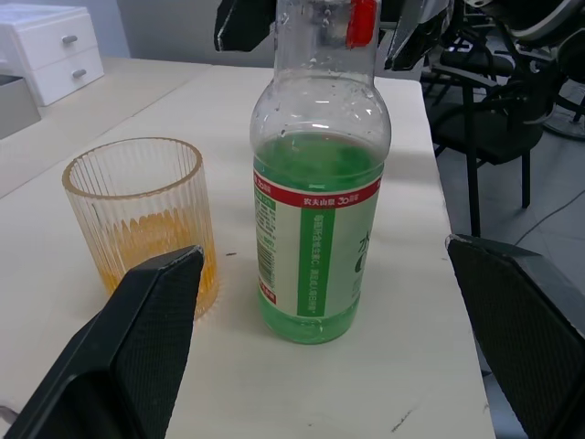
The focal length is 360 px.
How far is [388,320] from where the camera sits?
0.221 m

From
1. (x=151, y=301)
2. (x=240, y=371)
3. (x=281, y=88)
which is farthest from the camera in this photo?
(x=240, y=371)

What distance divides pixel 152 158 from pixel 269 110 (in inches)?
3.96

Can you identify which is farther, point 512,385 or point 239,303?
point 239,303

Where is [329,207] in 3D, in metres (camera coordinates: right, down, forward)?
(0.016, -0.004, 0.153)

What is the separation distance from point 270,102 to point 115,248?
0.104 meters

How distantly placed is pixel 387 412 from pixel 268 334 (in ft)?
0.251

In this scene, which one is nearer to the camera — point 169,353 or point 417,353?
point 169,353

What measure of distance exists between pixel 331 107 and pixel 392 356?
0.465ft

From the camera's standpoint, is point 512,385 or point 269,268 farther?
point 269,268

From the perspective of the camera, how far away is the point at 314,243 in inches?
6.43

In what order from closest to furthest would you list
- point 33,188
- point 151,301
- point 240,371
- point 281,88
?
point 151,301 < point 281,88 < point 240,371 < point 33,188

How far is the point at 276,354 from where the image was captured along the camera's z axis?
0.664 ft

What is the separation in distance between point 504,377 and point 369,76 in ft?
0.383

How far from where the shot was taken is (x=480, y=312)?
0.278ft

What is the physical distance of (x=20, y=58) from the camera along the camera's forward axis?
468 millimetres

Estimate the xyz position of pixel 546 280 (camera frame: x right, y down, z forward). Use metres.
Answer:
(0.048, 0.012, 0.067)

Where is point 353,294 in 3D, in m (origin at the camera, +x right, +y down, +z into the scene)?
(0.033, 0.042, 0.195)

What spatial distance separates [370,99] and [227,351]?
0.503ft

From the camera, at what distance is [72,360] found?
57 millimetres

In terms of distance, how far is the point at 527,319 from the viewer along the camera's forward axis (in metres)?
0.067

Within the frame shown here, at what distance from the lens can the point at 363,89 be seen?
0.475 feet

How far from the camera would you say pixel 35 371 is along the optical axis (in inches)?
7.54
